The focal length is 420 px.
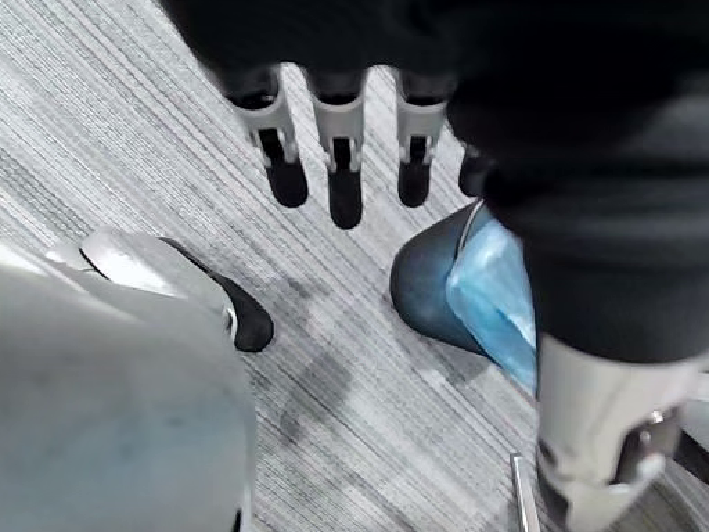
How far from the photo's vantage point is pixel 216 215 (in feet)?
1.794

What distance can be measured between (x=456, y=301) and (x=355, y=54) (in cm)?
31.0

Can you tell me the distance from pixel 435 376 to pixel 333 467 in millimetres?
194

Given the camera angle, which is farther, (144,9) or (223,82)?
(144,9)

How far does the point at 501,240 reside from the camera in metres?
0.338

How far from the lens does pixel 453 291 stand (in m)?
0.353

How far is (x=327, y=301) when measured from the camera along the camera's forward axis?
0.576m

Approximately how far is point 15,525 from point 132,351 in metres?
0.053

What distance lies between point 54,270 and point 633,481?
0.550 ft

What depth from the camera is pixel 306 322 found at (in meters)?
0.566

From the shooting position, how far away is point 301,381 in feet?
1.837

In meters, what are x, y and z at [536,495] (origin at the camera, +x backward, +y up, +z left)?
(-0.632, -0.370, -0.294)

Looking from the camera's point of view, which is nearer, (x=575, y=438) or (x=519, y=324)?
(x=575, y=438)

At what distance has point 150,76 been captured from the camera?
0.540 m

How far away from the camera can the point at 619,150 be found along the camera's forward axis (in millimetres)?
43

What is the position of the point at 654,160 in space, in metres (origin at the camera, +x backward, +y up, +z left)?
(-0.042, 0.011, -0.031)

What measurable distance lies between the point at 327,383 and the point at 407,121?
477 millimetres

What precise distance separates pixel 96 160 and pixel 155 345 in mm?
462

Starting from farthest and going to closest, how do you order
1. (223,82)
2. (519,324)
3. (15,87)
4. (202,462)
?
(15,87), (519,324), (202,462), (223,82)

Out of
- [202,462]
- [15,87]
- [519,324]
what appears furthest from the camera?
[15,87]

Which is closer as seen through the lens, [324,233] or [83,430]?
[83,430]

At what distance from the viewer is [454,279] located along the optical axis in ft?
1.134

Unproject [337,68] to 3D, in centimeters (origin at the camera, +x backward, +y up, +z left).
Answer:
(-7.4, 3.3, 0.3)
